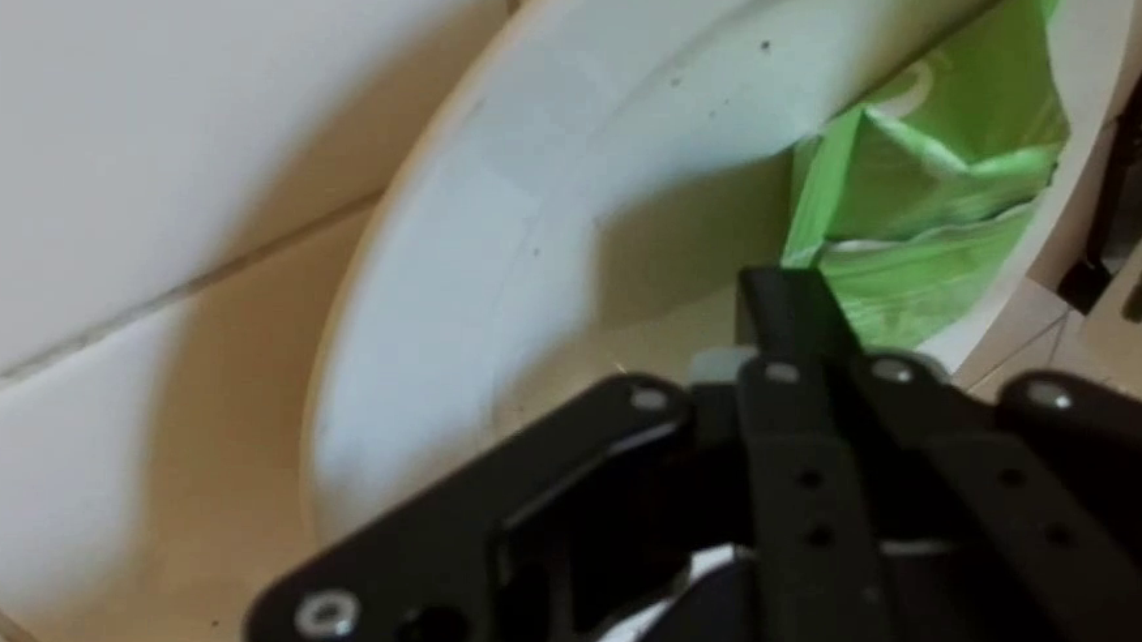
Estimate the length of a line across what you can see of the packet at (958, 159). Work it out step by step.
True size ≈ 4.6 cm
Edge pixels: (895, 73), (1017, 241)
Size in pixels = sqrt((1017 - 895)^2 + (241 - 73)^2) = 208 px
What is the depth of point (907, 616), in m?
0.086
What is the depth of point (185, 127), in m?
0.127
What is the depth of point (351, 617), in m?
0.086
